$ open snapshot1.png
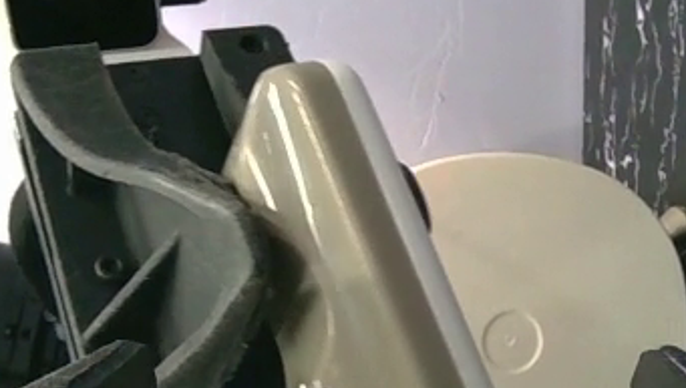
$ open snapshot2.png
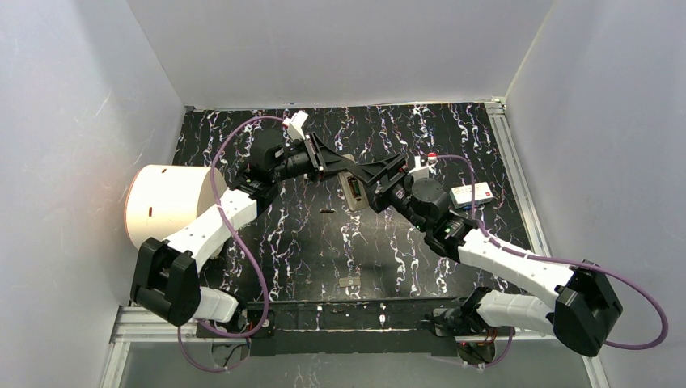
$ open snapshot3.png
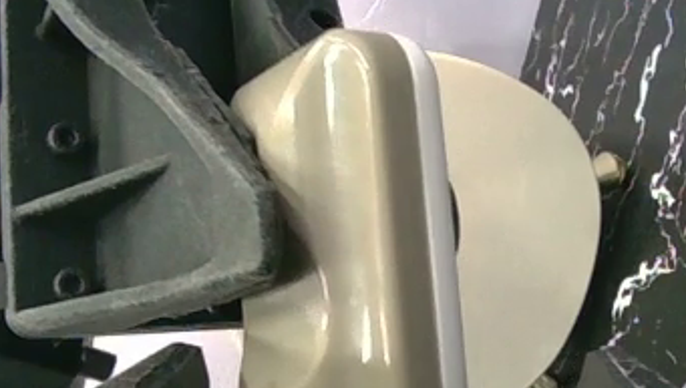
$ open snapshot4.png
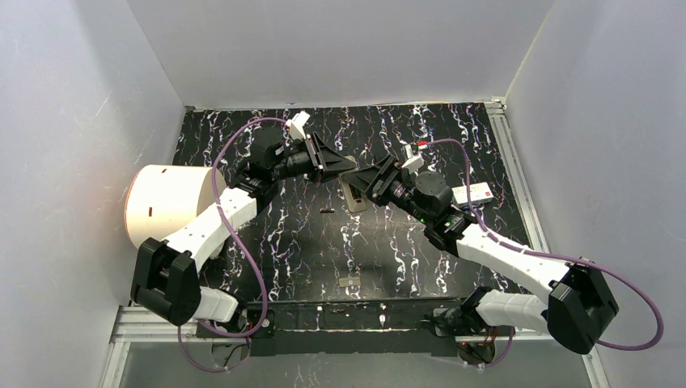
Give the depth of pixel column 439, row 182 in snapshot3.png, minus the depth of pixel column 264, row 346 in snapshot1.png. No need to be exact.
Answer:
-3 in
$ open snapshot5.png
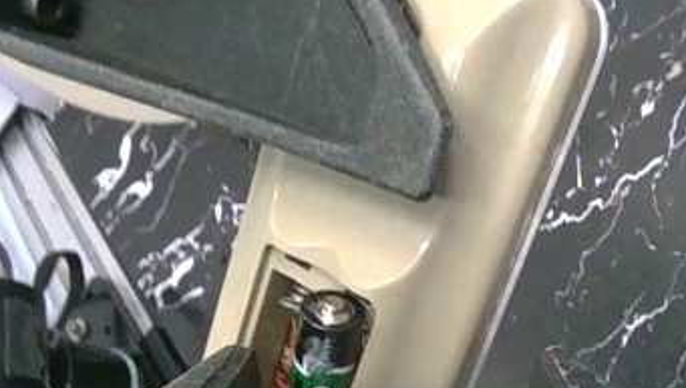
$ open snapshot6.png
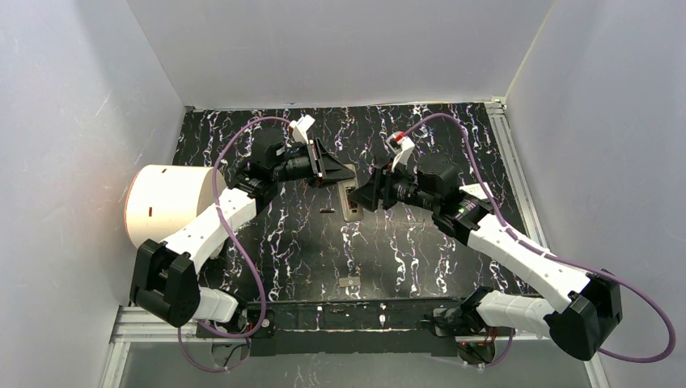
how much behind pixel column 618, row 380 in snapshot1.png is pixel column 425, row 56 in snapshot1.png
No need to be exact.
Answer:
11 in
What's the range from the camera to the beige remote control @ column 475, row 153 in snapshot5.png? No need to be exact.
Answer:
5 in
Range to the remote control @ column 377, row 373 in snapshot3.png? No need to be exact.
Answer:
5 in
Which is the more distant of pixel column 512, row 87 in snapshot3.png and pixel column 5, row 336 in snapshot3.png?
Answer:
pixel column 512, row 87 in snapshot3.png
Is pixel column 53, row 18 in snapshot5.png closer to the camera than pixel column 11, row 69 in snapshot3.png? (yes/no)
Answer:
yes
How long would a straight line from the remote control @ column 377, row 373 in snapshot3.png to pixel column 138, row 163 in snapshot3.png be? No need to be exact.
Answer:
3 in
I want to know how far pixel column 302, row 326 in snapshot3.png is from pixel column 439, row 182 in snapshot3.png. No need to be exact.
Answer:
1 in
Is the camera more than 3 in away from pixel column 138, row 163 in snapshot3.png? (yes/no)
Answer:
yes
